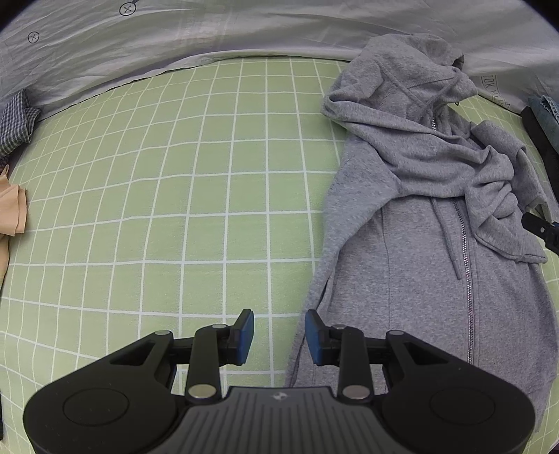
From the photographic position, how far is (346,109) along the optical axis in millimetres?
237

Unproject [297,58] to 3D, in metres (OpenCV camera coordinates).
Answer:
(0.031, -0.318, 0.336)

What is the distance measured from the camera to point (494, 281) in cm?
21.0

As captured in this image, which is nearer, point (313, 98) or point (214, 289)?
point (214, 289)

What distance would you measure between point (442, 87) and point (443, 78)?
1.4cm

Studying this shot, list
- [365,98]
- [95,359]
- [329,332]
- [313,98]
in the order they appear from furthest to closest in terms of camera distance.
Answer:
[313,98], [365,98], [95,359], [329,332]

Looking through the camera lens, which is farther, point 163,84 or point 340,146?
point 163,84

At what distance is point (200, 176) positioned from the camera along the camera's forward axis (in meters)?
0.250

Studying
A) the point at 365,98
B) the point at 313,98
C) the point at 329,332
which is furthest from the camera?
the point at 313,98

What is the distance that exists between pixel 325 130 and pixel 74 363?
37.1 centimetres

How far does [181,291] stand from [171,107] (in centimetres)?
25.1

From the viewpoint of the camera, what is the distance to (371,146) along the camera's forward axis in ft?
0.787

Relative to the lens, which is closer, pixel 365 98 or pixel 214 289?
pixel 214 289

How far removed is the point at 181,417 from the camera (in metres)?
0.050

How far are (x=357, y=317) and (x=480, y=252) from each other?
6.59 inches

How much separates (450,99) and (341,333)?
31.5cm

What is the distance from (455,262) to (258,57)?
409 mm

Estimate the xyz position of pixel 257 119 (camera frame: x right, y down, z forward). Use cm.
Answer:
(-2.5, -15.9, 28.0)

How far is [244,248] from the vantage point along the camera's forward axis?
225mm

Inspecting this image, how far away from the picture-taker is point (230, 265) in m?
0.219

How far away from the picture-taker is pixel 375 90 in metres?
0.255

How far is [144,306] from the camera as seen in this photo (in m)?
0.204

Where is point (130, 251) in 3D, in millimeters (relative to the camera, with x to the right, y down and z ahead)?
(-142, -2, 221)
